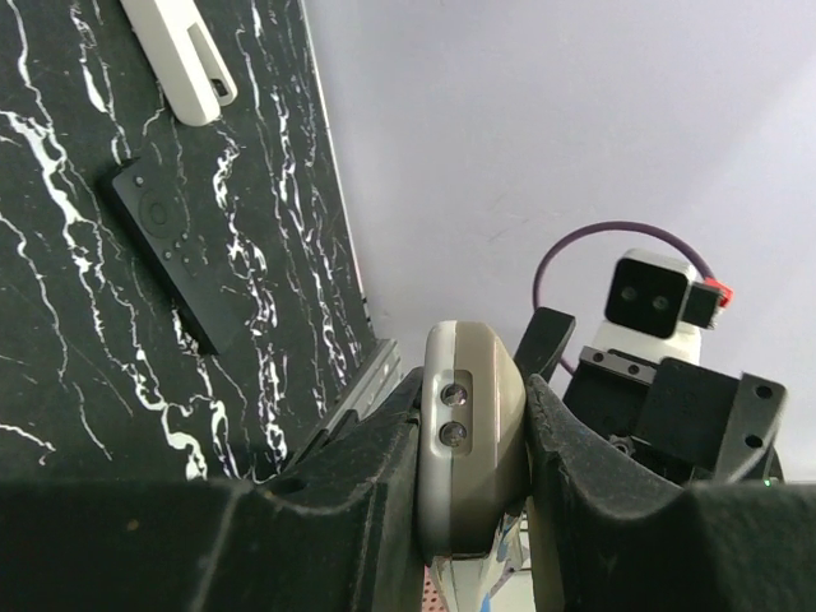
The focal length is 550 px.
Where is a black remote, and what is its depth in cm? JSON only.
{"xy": [140, 196], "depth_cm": 35.3}
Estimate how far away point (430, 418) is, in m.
0.108
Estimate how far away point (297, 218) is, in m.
0.590
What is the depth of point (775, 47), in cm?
63.0
